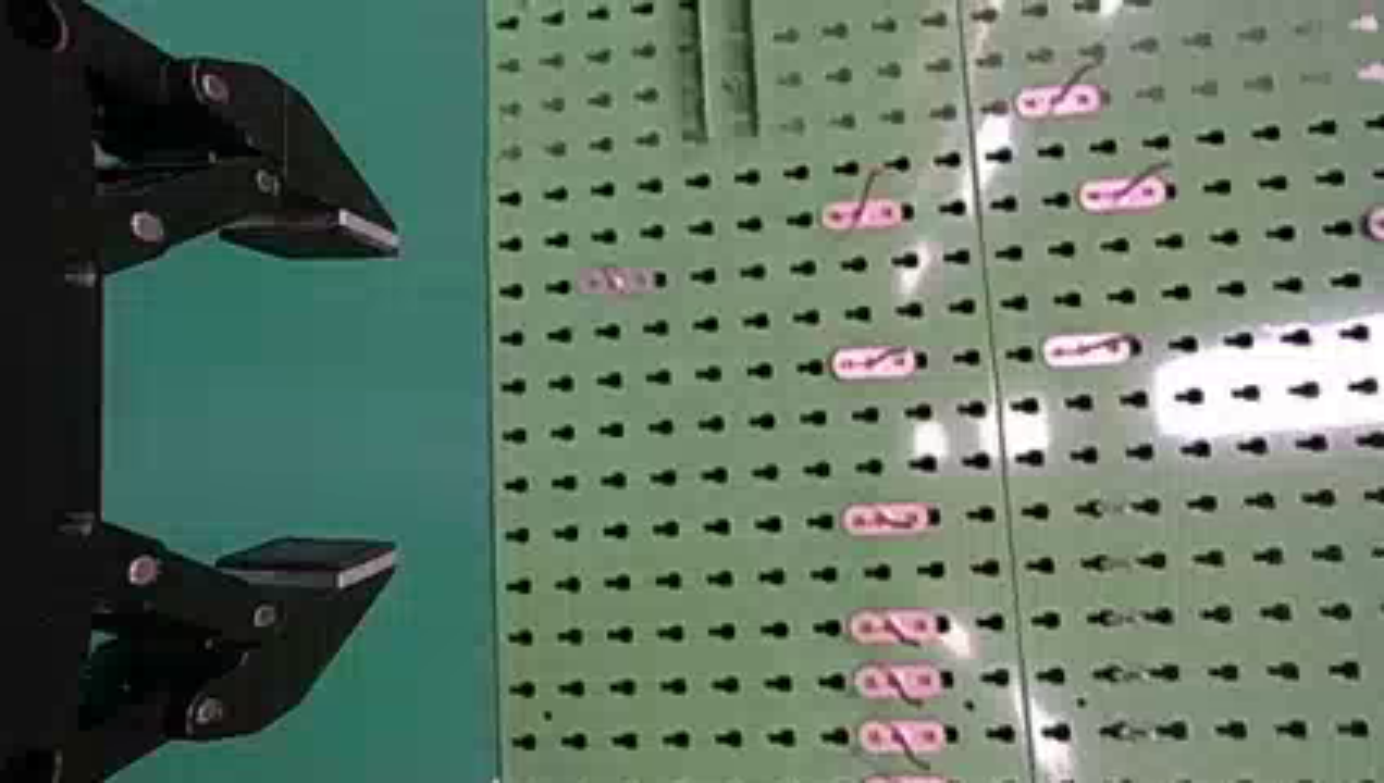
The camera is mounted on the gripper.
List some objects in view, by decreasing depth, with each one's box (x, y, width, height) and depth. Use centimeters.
pink plastic hook: [578, 268, 81, 29], 70.6 cm
pink plastic hook: [823, 199, 81, 33], 68.5 cm
pink plastic hook: [1015, 85, 92, 36], 67.8 cm
pink plastic hook: [832, 346, 88, 36], 67.1 cm
green perforated metal panel: [490, 0, 894, 783], 66.6 cm
pink plastic hook: [1080, 173, 92, 42], 66.3 cm
pink plastic hook: [842, 502, 92, 36], 65.3 cm
pink plastic hook: [1045, 333, 94, 36], 65.0 cm
pink plastic hook: [849, 610, 91, 36], 64.4 cm
pink plastic hook: [855, 662, 88, 39], 63.9 cm
pink plastic hook: [858, 721, 89, 33], 63.4 cm

